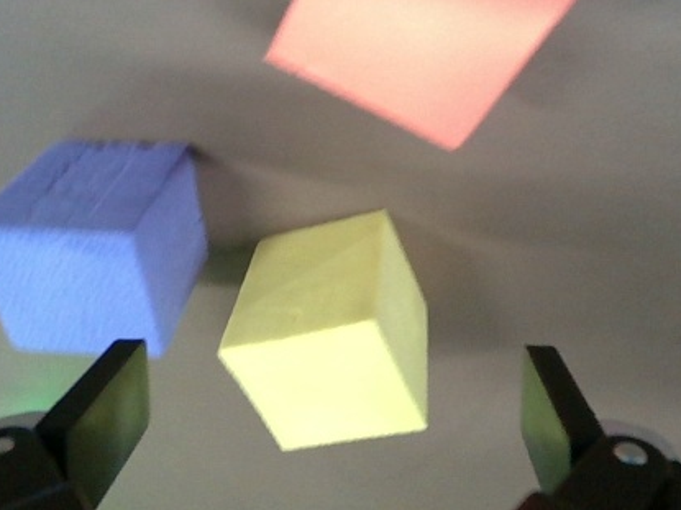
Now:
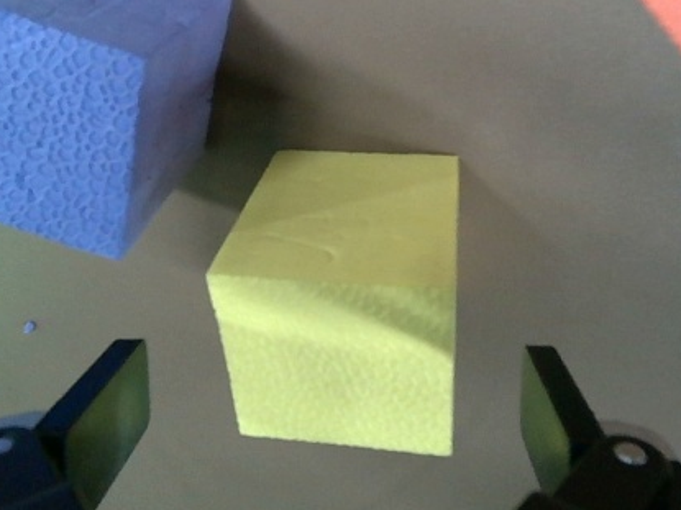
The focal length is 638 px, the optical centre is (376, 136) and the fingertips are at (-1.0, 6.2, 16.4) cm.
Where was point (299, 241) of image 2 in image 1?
[275, 310]
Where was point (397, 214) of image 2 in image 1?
[340, 270]
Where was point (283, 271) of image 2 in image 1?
[266, 335]
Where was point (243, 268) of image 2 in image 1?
[241, 339]
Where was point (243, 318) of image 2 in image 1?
[252, 374]
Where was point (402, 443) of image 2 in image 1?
[391, 429]
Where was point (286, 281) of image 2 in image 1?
[269, 341]
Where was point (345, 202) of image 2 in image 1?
[308, 269]
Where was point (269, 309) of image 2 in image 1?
[266, 363]
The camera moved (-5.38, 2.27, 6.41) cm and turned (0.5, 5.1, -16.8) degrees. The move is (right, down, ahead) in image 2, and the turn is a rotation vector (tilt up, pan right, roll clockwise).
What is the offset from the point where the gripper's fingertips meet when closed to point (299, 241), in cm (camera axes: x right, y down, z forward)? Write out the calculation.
Match in image 1: (275, 310)
Lens distortion: small
With the camera's turn undone = (275, 310) rotated by (-0.5, -5.1, 16.8) degrees = (168, 274)
Parallax in x = 168 - 299 = -131 px
Pixels from centre = 168 - 376 = -208 px
Depth = (focal length × move right - pixels from centre × move ahead) / parallax = (638 × (-5.38) - (-208) × 6.41) / (-131) = (-3432.44 - (-1333.28)) / (-131) = -2099.16 / (-131) = 16.0 cm
Right of the camera = (x - centre x) × depth / focal length = (299 - 376) × 16.0 / 638 = -1.9 cm
Down from the camera = (y - centre y) × depth / focal length = (241 - 136) × 16.0 / 638 = 2.6 cm
Offset = (right, down, depth) - fingertips = (-1.9, 2.6, 16.0) - (-1.0, 6.2, 16.4) = (-0.9, -3.6, -0.4) cm
Would closing now pinch that exact spot? no
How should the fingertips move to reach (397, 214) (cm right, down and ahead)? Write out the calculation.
Match in image 1: (340, 270)
Lens distortion: small
With the camera's turn undone = (340, 270) rotated by (-0.5, -5.1, 16.8) degrees = (245, 253)
Parallax in x = 245 - 397 = -152 px
Pixels from centre = 245 - 376 = -131 px
Depth = (focal length × move right - pixels from centre × move ahead) / parallax = (638 × (-5.38) - (-131) × 6.41) / (-152) = (-3432.44 - (-839.71)) / (-152) = -2592.73 / (-152) = 17.1 cm
Right of the camera = (x - centre x) × depth / focal length = (397 - 376) × 17.1 / 638 = 0.6 cm
Down from the camera = (y - centre y) × depth / focal length = (214 - 136) × 17.1 / 638 = 2.1 cm
Offset = (right, down, depth) - fingertips = (0.6, 2.1, 17.1) - (-1.0, 6.2, 16.4) = (1.6, -4.1, 0.7) cm
Would closing now pinch that exact spot? no
